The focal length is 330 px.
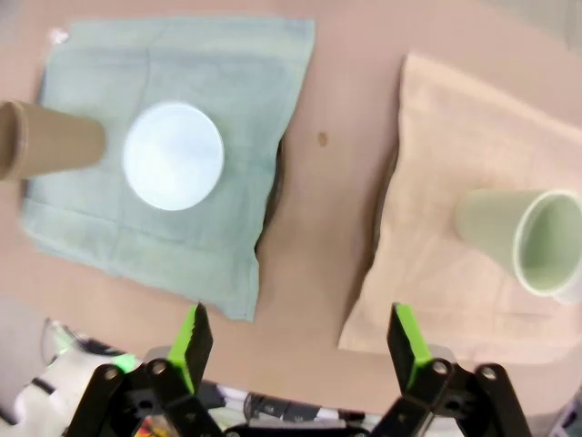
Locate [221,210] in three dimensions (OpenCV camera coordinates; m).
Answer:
(-0.089, -0.017, 0.388)

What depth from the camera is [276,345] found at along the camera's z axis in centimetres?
41.9

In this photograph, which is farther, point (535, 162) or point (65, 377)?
point (65, 377)

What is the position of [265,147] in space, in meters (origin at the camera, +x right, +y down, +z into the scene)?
(-0.034, -0.086, 0.361)

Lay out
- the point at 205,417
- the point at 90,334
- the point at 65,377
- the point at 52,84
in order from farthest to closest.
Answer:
the point at 65,377 → the point at 90,334 → the point at 52,84 → the point at 205,417

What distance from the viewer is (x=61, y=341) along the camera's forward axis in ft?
1.973

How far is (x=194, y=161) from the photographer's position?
1.077ft

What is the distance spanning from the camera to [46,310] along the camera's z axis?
0.449m

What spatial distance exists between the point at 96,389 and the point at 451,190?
381 millimetres

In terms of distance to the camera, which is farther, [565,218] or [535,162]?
[535,162]

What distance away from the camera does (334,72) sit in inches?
13.89

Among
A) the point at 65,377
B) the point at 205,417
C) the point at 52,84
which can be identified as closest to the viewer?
the point at 205,417

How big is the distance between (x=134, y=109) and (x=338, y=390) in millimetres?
468

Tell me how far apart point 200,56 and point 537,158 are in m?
0.439

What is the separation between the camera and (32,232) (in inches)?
15.58

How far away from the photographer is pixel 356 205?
379 mm

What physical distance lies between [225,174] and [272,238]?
0.094 metres

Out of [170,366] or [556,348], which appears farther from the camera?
[556,348]

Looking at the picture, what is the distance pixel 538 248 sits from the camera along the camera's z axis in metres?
0.265

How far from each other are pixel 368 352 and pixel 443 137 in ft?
0.941

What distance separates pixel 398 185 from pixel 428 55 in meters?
0.166

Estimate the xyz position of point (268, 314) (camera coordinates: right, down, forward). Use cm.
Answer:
(-3.4, 11.4, 41.2)

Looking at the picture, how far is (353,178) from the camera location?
37.4cm
